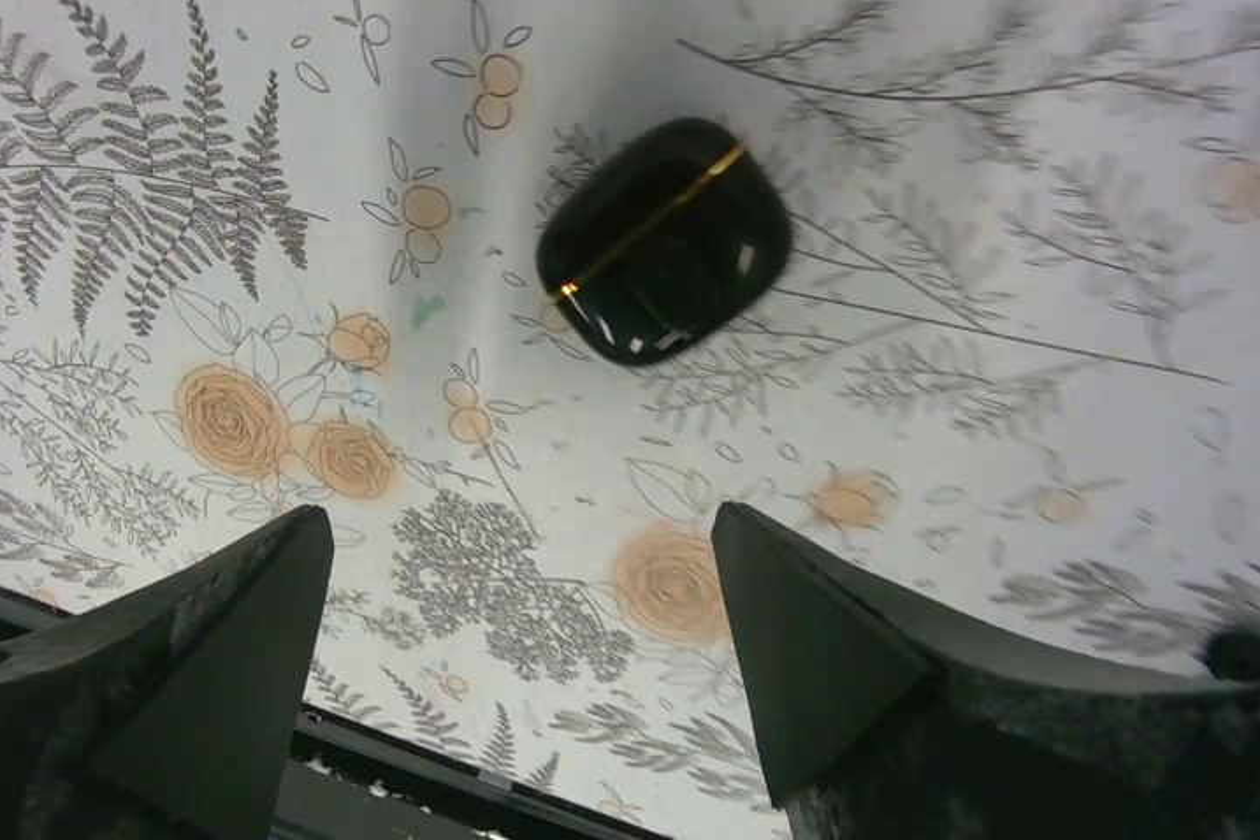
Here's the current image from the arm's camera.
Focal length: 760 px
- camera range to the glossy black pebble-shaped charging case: 0.159m.
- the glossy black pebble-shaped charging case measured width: 0.052m.
